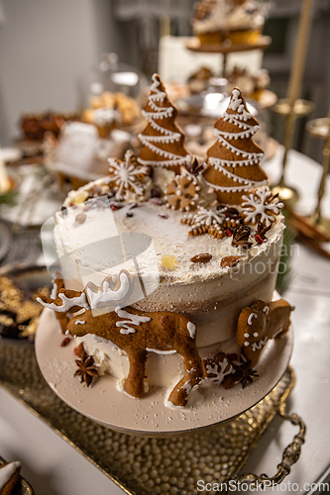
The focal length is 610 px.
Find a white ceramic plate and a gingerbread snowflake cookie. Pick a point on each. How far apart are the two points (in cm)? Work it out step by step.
White ceramic plate: pixel (153, 402), depth ≈ 54.8 cm
Gingerbread snowflake cookie: pixel (127, 175), depth ≈ 58.7 cm
Offset in the image plane ≈ 21.1 cm
Depth offset = 58.7 - 54.8 = 3.9 cm
Straight-line distance = sqrt(offset in the image plane^2 + depth offset^2) = sqrt(21.1^2 + 3.9^2) = 21.5 cm
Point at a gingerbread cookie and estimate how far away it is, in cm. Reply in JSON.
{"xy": [132, 334], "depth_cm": 50.6}
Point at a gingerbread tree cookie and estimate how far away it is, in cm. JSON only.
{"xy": [235, 153], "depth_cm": 54.7}
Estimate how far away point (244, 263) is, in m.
0.51
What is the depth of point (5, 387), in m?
0.69
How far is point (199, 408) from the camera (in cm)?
54.1
